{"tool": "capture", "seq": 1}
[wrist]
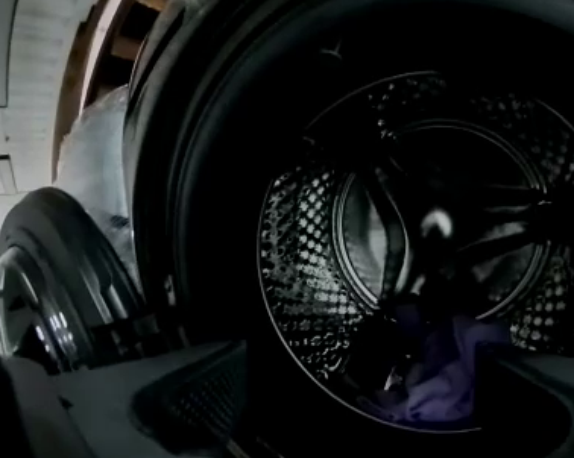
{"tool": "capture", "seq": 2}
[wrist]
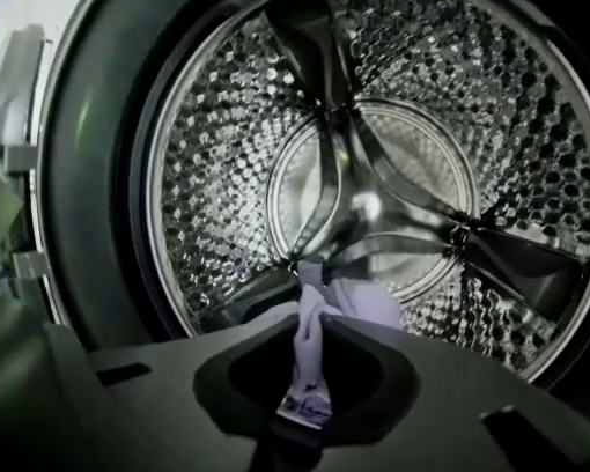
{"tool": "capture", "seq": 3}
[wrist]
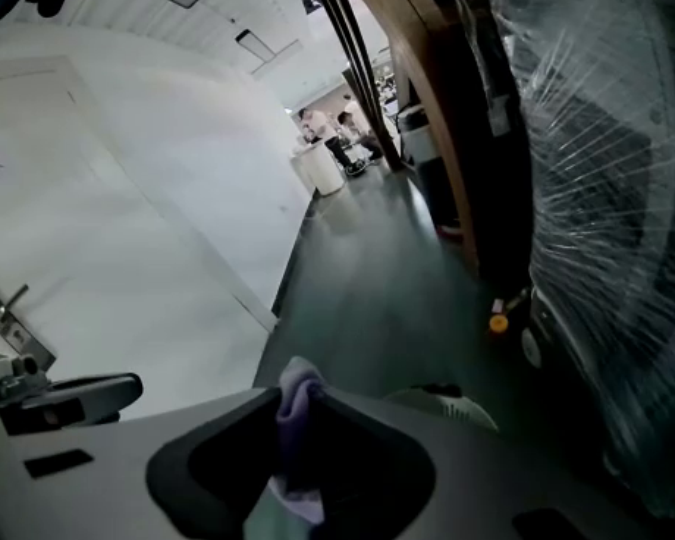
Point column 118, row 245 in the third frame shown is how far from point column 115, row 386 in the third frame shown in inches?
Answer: 33.5
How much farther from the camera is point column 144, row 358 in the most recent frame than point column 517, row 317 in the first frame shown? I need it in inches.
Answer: 10.6
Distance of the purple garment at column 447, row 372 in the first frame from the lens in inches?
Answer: 7.9
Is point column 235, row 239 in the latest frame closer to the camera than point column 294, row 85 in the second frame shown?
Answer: nope
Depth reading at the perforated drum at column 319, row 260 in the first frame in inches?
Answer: 21.5
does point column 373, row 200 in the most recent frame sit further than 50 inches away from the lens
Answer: yep
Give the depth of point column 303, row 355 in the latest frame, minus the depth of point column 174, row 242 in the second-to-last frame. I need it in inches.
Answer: 32.0
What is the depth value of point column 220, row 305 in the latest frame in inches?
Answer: 40.2
